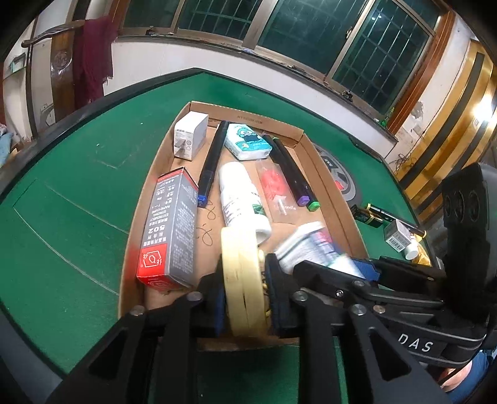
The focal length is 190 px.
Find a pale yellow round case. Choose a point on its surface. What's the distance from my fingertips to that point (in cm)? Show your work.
Where the fingertips would meet: pixel (247, 258), depth ≈ 13.1 cm
Pale yellow round case: pixel (244, 280), depth ≈ 8.5 cm
Ahead = object depth - fingertip depth = 8.5 - 13.1 = -4.6 cm
Right of the fingertips ≈ -0.1 cm
Down from the fingertips ≈ -0.1 cm
Total distance = √(ahead² + right² + down²) = √((-4.6)² + (-0.1)² + (-0.1)²) = 4.6 cm
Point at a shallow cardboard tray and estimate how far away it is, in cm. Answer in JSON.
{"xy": [339, 202], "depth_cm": 21.7}
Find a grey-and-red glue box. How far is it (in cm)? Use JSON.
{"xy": [169, 230], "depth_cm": 10.9}
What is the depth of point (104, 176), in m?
0.150
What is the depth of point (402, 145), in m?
1.183
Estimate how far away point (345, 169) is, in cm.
37.1
